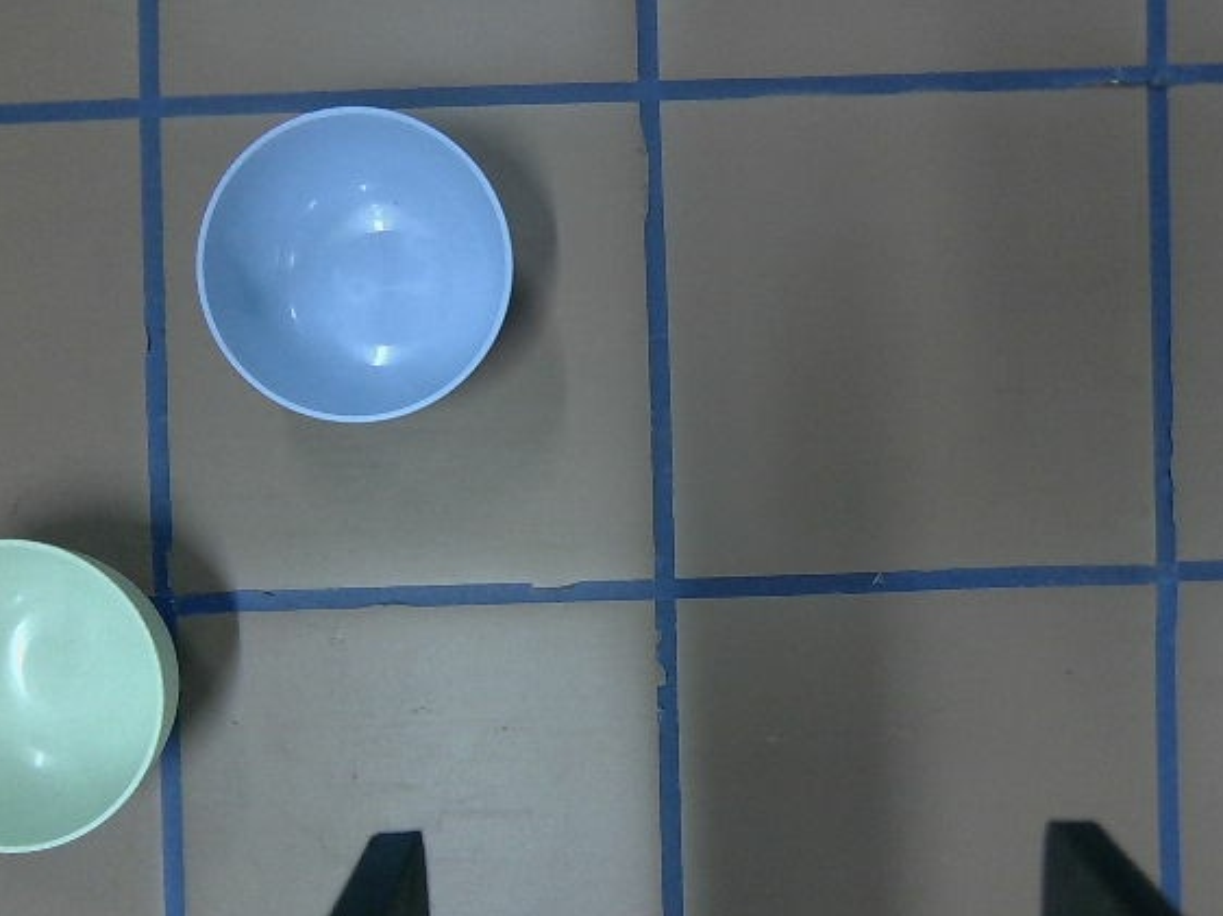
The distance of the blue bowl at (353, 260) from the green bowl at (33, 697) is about 25.9 cm.
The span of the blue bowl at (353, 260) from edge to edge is 13.6 cm.
